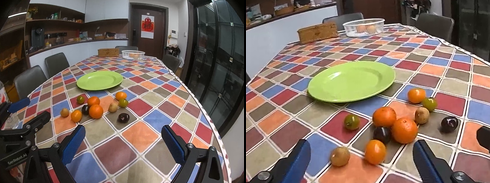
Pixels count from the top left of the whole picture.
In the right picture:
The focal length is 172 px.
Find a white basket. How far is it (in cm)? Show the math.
Pixel: (364, 27)
Endpoints: (344, 30), (384, 25)
Size in the image = sqrt((384 - 344)^2 + (30 - 25)^2) = 40 px
Actual size: about 23.5 cm
Distance from the camera = focal length * actual size / size in the image = 172 * 23.5 / 40 = 101.0 cm
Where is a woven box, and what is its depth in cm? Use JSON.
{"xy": [318, 32], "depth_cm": 100.6}
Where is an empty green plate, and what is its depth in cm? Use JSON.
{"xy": [351, 81], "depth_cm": 44.1}
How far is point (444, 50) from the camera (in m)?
0.59
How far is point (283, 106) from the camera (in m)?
0.39
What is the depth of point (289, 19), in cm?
180.2
